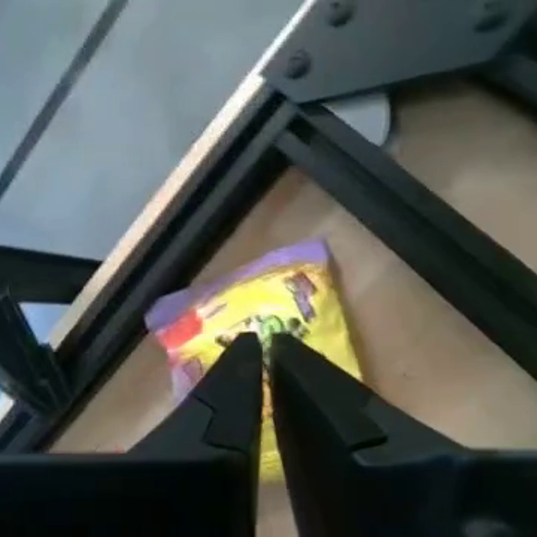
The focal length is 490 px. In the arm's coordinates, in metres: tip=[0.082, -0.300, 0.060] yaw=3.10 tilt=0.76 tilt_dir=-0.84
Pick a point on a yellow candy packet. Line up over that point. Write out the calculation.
Yellow candy packet: at (263, 311)
Going straight down, the gripper lands at: (366, 350)
Offset right in the image ≈ -0.035 m
Offset up in the image ≈ 0.014 m
Image right, in the arm's axes = (cos(yaw), sin(yaw)) = (cos(3.10), sin(3.10)) = (-0.999, 0.042)
Image up, in the arm's axes = (-sin(yaw), cos(yaw)) = (-0.042, -0.999)
Move = offset right * image right + offset up * image up = -0.035 * (-0.999, 0.042) + 0.014 * (-0.042, -0.999) = (0.034, -0.015) m
Target = tip + move = (0.082, -0.300) + (0.034, -0.015) = (0.116, -0.315) m
Distance to move = sqrt(0.034^2 + (-0.015)^2) = 0.037 m
Lined up already (within 0.02 m)? 0.037 >= 0.02, so no
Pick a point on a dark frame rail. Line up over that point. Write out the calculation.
Dark frame rail: at (439, 224)
Going straight down, the gripper lands at: (366, 350)
Offset right in the image ≈ 0.027 m
Offset up in the image ≈ 0.037 m
Image right, in the arm's axes = (cos(yaw), sin(yaw)) = (cos(3.10), sin(3.10)) = (-0.999, 0.042)
Image up, in the arm's axes = (-sin(yaw), cos(yaw)) = (-0.042, -0.999)
Move = offset right * image right + offset up * image up = 0.027 * (-0.999, 0.042) + 0.037 * (-0.042, -0.999) = (-0.029, -0.036) m
Target = tip + move = (0.082, -0.300) + (-0.029, -0.036) = (0.053, -0.336) m
Distance to move = sqrt((-0.029)^2 + (-0.036)^2) = 0.046 m
Lined up already (within 0.02 m)? 0.046 >= 0.02, so no
